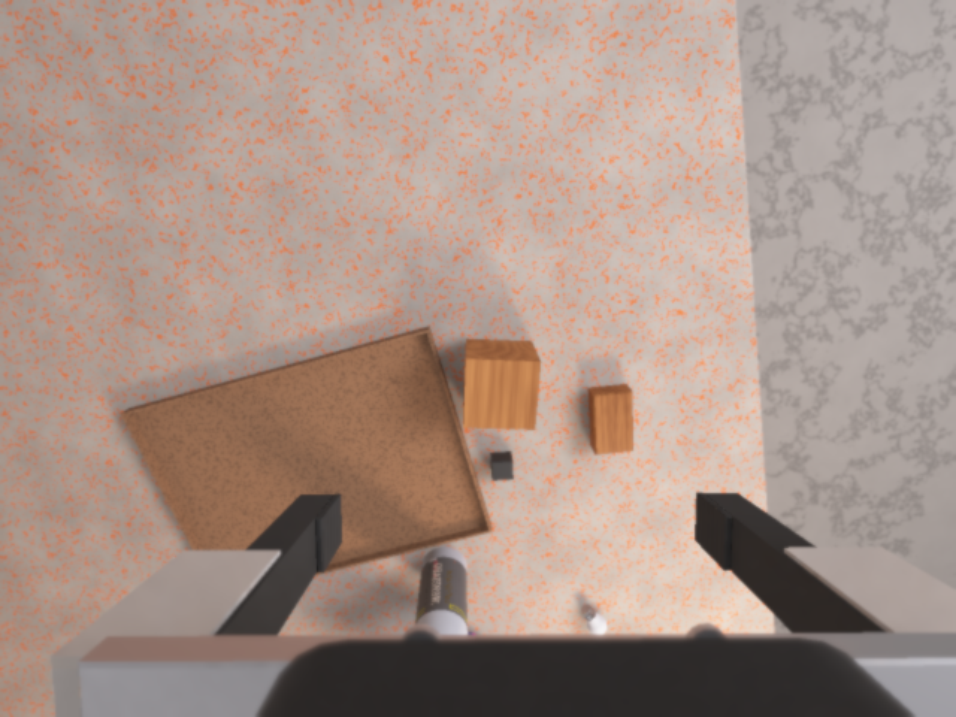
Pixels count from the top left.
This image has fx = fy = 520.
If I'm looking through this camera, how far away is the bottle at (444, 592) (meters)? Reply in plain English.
The bottle at (444, 592) appears at a camera distance of 0.472 meters.
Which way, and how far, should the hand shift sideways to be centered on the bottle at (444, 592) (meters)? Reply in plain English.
In the left-right direction, the bottle at (444, 592) is displaced from the claw by 0.041 meters left.
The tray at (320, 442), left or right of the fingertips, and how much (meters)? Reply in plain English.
Centering the tool tip on the tray at (320, 442) calls for a sideways translation of 0.158 meters left.
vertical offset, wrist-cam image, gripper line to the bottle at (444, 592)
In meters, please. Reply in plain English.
The gripper's vertical error to the bottle at (444, 592), expressed in its own frame, is 0.197 meters down.
